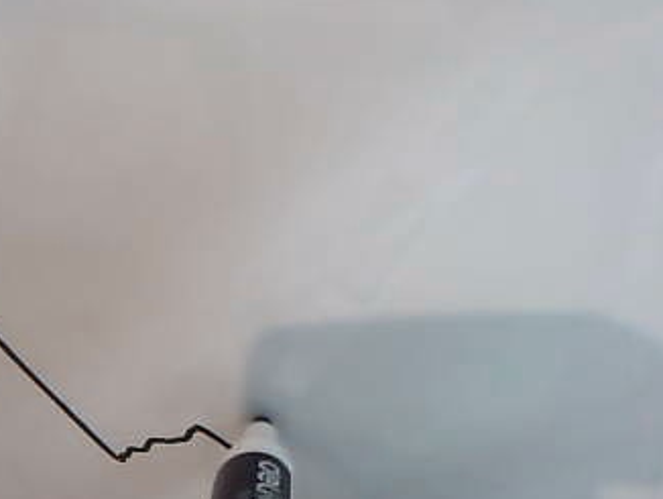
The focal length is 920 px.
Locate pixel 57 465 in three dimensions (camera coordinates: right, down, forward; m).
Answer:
(-0.074, 0.058, 0.250)

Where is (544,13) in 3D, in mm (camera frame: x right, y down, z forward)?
(26, -29, 114)

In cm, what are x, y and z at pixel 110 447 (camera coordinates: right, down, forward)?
(-5.5, 4.9, 23.3)

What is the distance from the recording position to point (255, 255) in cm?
16.5

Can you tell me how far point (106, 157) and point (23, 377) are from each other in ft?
0.285

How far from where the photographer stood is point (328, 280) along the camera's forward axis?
162 mm

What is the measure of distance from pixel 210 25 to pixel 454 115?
38 mm

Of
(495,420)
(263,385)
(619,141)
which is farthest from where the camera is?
(263,385)

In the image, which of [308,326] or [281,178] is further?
[308,326]

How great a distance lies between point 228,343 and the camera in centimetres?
18.5

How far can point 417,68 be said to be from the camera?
0.126 meters

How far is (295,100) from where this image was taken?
5.43 inches

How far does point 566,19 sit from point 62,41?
3.16 inches

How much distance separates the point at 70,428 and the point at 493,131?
15.1 centimetres

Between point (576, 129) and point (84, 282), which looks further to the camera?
point (84, 282)

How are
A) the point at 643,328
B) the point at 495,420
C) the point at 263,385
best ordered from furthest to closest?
1. the point at 263,385
2. the point at 495,420
3. the point at 643,328

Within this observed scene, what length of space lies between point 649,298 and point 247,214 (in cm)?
6.6

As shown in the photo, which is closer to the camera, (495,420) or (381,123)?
(381,123)

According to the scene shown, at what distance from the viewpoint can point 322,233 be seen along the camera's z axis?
0.155 metres

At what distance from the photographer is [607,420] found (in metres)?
0.158

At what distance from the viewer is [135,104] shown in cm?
15.1

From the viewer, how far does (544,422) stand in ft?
0.541

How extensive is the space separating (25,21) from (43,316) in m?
0.078
